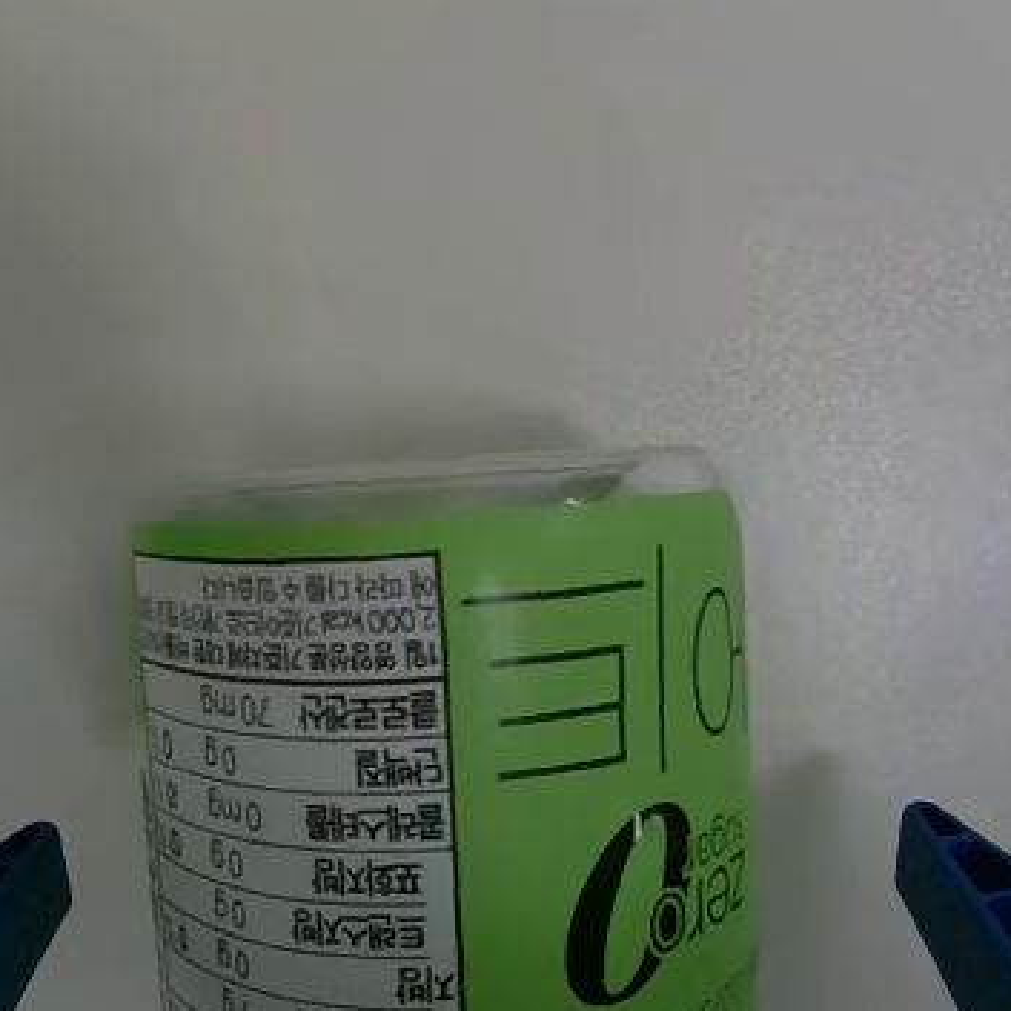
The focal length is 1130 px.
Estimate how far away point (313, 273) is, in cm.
15.0
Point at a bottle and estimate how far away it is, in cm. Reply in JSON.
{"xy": [456, 923], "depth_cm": 9.2}
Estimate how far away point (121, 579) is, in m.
0.153
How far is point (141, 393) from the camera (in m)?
0.151
